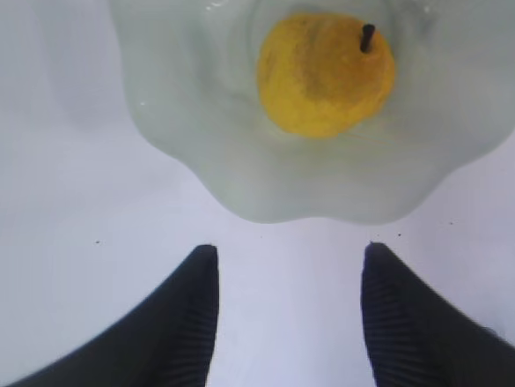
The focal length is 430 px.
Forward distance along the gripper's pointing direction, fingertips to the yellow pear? 3.7 inches
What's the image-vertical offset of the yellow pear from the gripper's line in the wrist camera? up 1.5 inches
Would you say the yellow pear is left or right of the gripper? right
